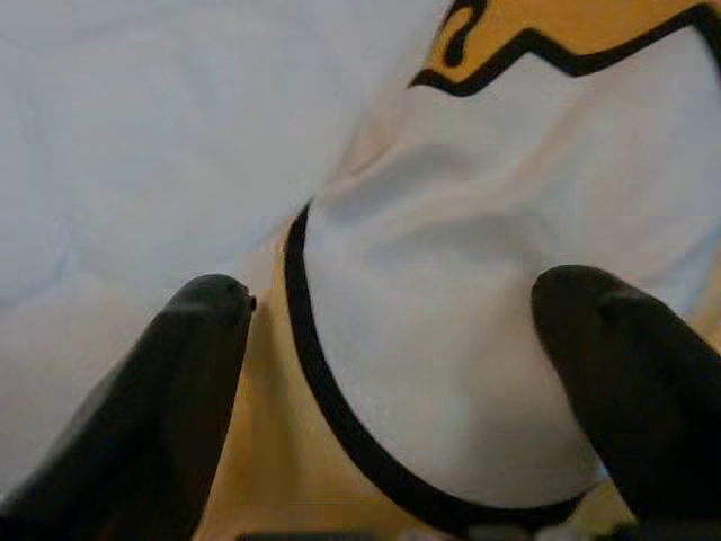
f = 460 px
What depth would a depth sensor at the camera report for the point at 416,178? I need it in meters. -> 0.108
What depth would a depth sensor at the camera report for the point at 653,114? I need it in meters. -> 0.101
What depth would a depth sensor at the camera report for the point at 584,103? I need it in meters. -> 0.104
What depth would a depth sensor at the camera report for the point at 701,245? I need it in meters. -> 0.099
